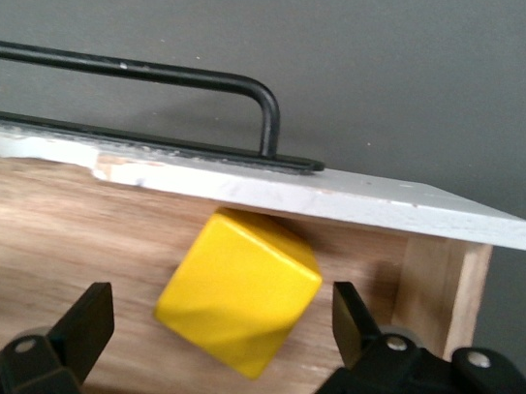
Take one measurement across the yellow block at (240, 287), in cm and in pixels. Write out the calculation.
Real size ≈ 5.1 cm
Endpoints: (187, 253), (296, 322)
Apparent size = √((296 − 187)² + (322 − 253)²) = 129 px
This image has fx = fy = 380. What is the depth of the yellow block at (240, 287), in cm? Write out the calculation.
Distance = focal length × real size ÷ apparent size = 380 × 5.1 ÷ 129 = 15.0 cm
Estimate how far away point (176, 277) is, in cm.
15.0
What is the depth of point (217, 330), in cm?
15.2
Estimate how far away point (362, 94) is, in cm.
29.1
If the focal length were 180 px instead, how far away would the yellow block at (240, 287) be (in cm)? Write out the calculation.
Distance = focal length × real size ÷ apparent size = 180 × 5.1 ÷ 129 = 7.1 cm
